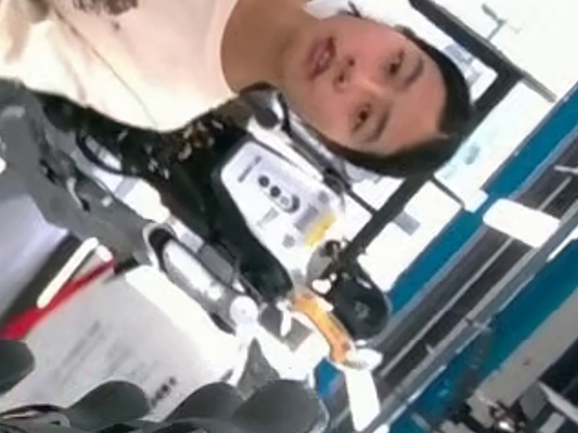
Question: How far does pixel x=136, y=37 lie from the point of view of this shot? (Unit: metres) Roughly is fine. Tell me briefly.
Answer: Pixel x=136, y=37 sits 0.9 meters from the camera.

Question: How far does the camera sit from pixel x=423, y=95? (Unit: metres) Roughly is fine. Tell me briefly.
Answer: Pixel x=423, y=95 has a depth from the camera of 0.9 meters.

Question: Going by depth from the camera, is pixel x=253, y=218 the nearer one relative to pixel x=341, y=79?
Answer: no

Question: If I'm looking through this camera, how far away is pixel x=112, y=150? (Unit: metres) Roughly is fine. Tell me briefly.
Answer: The estimated depth of pixel x=112, y=150 from the camera is 2.2 meters.

